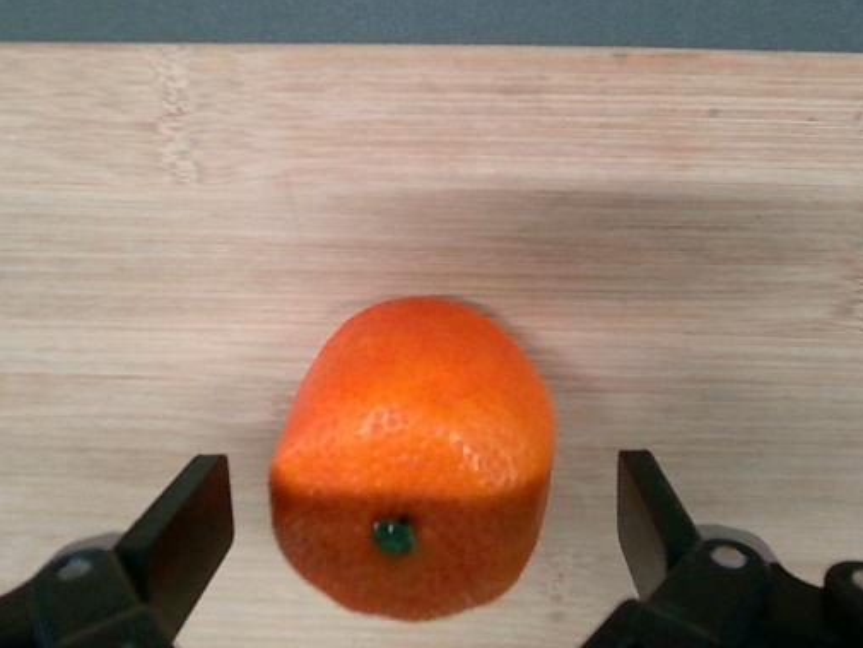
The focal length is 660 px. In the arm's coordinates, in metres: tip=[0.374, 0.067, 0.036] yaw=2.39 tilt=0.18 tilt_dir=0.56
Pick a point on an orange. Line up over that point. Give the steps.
Orange: pixel (416, 452)
Spot straight below the gripper: (426, 495)
Gap right in the image ≈ 0.001 m
Gap up in the image ≈ 0.028 m
Image right, in the arm's axes = (cos(yaw), sin(yaw)) = (cos(2.39), sin(2.39)) = (-0.731, 0.683)
Image up, in the arm's axes = (-sin(yaw), cos(yaw)) = (-0.683, -0.731)
Move = gap right × image right + gap up × image up = 0.001 × (-0.731, 0.683) + 0.028 × (-0.683, -0.731) = (-0.020, -0.020) m
Target = tip + move = (0.374, 0.067) + (-0.020, -0.020) = (0.354, 0.047) m
Length of the move = √((-0.020)² + (-0.020)²) = 0.028 m
Lined up before moving (within 0.02 m)? 0.028 ≥ 0.02, so no
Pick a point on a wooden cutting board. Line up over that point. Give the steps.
Wooden cutting board: pixel (742, 253)
Spot straight below the gripper: (426, 495)
Gap right in the image ≈ 0.081 m
Gap up in the image ≈ 0.054 m
Image right, in the arm's axes = (cos(yaw), sin(yaw)) = (cos(2.39), sin(2.39)) = (-0.731, 0.683)
Image up, in the arm's axes = (-sin(yaw), cos(yaw)) = (-0.683, -0.731)
Move = gap right × image right + gap up × image up = 0.081 × (-0.731, 0.683) + 0.054 × (-0.683, -0.731) = (-0.096, 0.016) m
Target = tip + move = (0.374, 0.067) + (-0.096, 0.016) = (0.278, 0.083) m
Length of the move = √((-0.096)² + 0.016²) = 0.097 m
Lined up before moving (within 0.02 m)? 0.097 ≥ 0.02, so no
